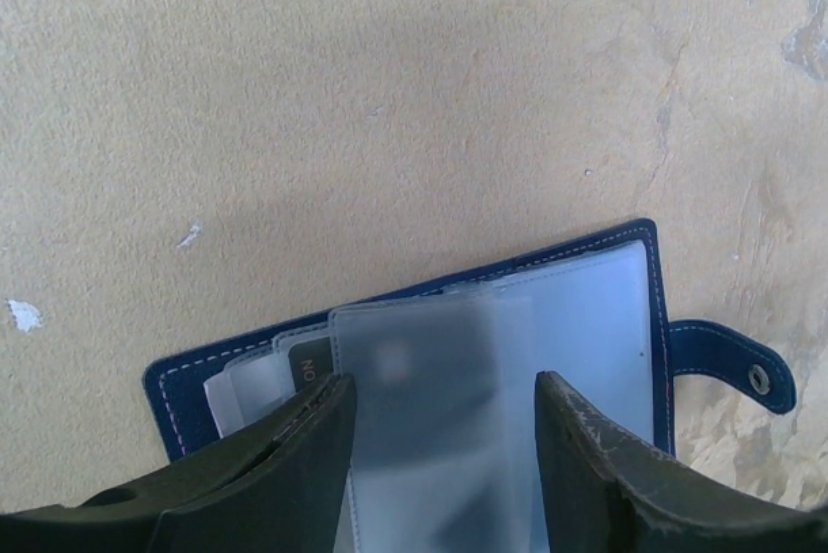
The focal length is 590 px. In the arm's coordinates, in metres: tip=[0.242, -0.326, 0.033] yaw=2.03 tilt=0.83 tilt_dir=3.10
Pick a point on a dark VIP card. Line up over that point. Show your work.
Dark VIP card: pixel (310, 355)
Where the gripper would land: (424, 374)
Error right in the picture ≈ -0.030 m
Error up in the picture ≈ 0.007 m
Picture right, in the arm's axes = (cos(yaw), sin(yaw)) = (cos(2.03), sin(2.03)) = (-0.443, 0.896)
Picture up, in the arm's axes = (-sin(yaw), cos(yaw)) = (-0.896, -0.443)
Move = error right · picture right + error up · picture up = -0.030 · (-0.443, 0.896) + 0.007 · (-0.896, -0.443) = (0.007, -0.030) m
Target = tip + move = (0.242, -0.326) + (0.007, -0.030) = (0.249, -0.356) m
Length of the move = √(0.007² + (-0.030)²) = 0.031 m
Lined up already (within 0.02 m)? 0.031 ≥ 0.02, so no
